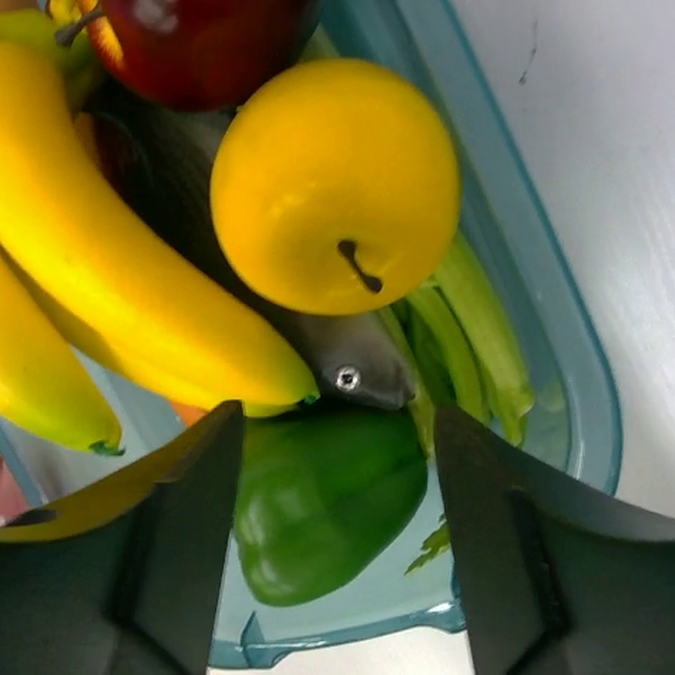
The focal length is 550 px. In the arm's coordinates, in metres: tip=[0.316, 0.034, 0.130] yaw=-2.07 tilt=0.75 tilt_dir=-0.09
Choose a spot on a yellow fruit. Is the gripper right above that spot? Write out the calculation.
Yellow fruit: at (335, 182)
Where the gripper would land: (411, 353)
Error right in the picture ≈ -0.004 m
Error up in the picture ≈ 0.062 m
Picture right, in the arm's axes = (cos(yaw), sin(yaw)) = (cos(-2.07), sin(-2.07)) = (-0.479, -0.878)
Picture up, in the arm's axes = (-sin(yaw), cos(yaw)) = (0.878, -0.479)
Move = error right × picture right + error up × picture up = -0.004 × (-0.479, -0.878) + 0.062 × (0.878, -0.479) = (0.056, -0.026) m
New position = tip + move = (0.316, 0.034) + (0.056, -0.026) = (0.372, 0.008) m
Length of the move = √(0.056² + (-0.026)²) = 0.062 m
Lined up (within 0.02 m)? 0.062 ≥ 0.02, so no
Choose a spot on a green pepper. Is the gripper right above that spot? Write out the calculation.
Green pepper: at (324, 508)
Where the gripper would land: (411, 353)
Error right in the picture ≈ -0.024 m
Error up in the picture ≈ -0.054 m
Picture right, in the arm's axes = (cos(yaw), sin(yaw)) = (cos(-2.07), sin(-2.07)) = (-0.479, -0.878)
Picture up, in the arm's axes = (-sin(yaw), cos(yaw)) = (0.878, -0.479)
Move = error right × picture right + error up × picture up = -0.024 × (-0.479, -0.878) + (-0.054) × (0.878, -0.479) = (-0.036, 0.047) m
New position = tip + move = (0.316, 0.034) + (-0.036, 0.047) = (0.280, 0.081) m
Length of the move = √((-0.036)² + 0.047²) = 0.059 m
Lined up (within 0.02 m)? 0.059 ≥ 0.02, so no
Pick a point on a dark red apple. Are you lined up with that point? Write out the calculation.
Dark red apple: at (204, 42)
Where the gripper would land: (411, 353)
Error right in the picture ≈ -0.043 m
Error up in the picture ≈ 0.103 m
Picture right, in the arm's axes = (cos(yaw), sin(yaw)) = (cos(-2.07), sin(-2.07)) = (-0.479, -0.878)
Picture up, in the arm's axes = (-sin(yaw), cos(yaw)) = (0.878, -0.479)
Move = error right × picture right + error up × picture up = -0.043 × (-0.479, -0.878) + 0.103 × (0.878, -0.479) = (0.111, -0.012) m
New position = tip + move = (0.316, 0.034) + (0.111, -0.012) = (0.427, 0.022) m
Length of the move = √(0.111² + (-0.012)²) = 0.112 m
Lined up (within 0.02 m)? 0.112 ≥ 0.02, so no
